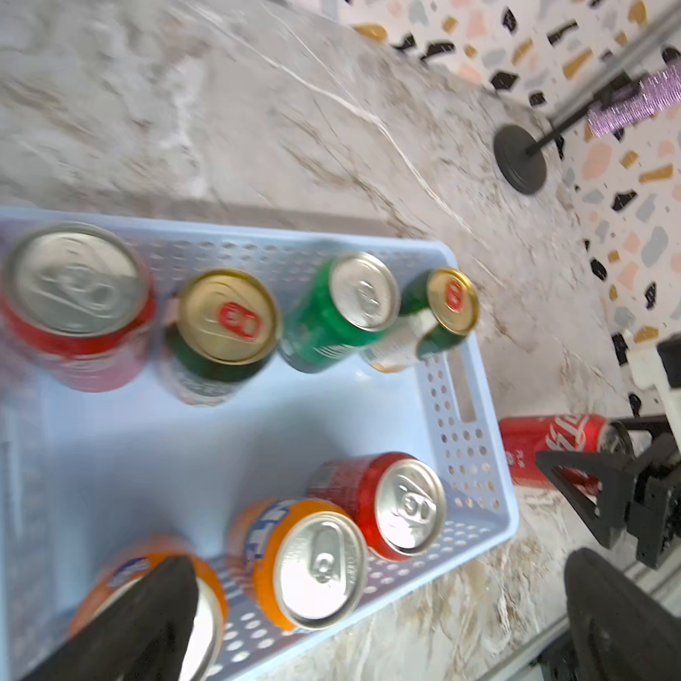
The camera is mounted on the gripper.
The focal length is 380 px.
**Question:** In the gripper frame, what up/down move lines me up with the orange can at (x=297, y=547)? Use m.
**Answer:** Down: 0.087 metres.

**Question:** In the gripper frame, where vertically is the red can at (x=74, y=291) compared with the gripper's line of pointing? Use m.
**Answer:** Up: 0.033 metres.

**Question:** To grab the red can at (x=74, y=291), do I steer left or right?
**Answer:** Left.

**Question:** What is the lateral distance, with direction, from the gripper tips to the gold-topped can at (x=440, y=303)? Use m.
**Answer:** Right: 0.048 metres.

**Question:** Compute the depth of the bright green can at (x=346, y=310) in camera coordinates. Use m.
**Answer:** ~0.251 metres.

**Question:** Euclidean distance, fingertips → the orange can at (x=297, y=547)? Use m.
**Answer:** ~0.123 metres.

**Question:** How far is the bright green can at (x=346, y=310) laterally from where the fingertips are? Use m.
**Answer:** Left: 0.022 metres.

